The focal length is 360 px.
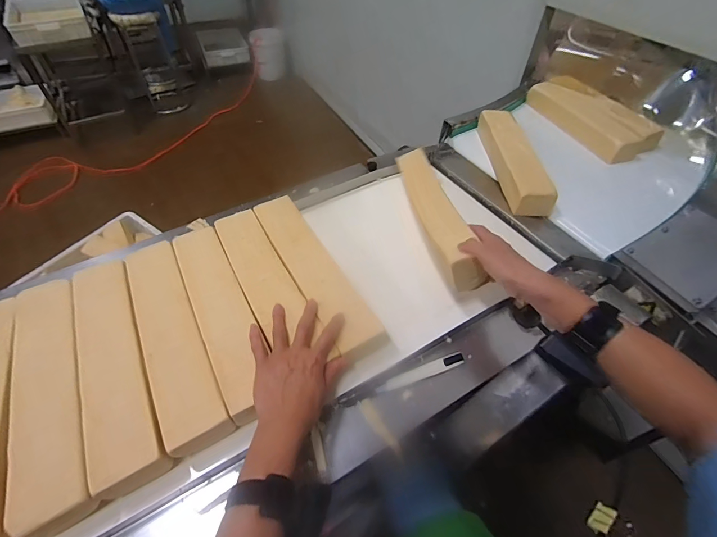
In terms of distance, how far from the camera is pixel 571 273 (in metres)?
0.663

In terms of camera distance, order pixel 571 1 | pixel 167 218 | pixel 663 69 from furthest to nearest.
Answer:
pixel 167 218 → pixel 571 1 → pixel 663 69

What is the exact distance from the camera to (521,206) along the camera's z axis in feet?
2.466

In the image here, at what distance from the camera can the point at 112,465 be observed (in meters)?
0.412

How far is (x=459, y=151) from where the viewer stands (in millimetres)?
969

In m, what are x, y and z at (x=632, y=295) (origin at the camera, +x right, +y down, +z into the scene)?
(0.481, 0.046, 0.633)

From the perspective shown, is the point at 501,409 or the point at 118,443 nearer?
the point at 118,443

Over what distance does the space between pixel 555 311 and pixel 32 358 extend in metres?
0.705

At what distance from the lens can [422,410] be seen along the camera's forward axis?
0.508m

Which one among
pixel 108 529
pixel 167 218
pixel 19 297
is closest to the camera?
pixel 108 529

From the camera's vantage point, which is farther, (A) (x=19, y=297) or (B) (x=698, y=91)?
(B) (x=698, y=91)

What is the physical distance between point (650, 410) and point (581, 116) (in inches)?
32.95

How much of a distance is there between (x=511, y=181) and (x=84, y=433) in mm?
846

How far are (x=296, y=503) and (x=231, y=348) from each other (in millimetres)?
222

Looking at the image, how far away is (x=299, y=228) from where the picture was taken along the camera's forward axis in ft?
2.180

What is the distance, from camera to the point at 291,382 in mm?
436

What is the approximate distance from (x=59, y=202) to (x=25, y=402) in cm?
190.5

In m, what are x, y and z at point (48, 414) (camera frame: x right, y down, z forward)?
(-0.388, 0.183, 0.445)

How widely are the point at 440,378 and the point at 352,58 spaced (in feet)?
7.399

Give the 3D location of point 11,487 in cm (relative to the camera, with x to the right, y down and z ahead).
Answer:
(-38.6, 24.3, 39.7)

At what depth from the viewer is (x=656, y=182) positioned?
101.0 centimetres

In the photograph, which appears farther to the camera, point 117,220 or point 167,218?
point 167,218

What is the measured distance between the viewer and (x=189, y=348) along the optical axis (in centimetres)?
49.9
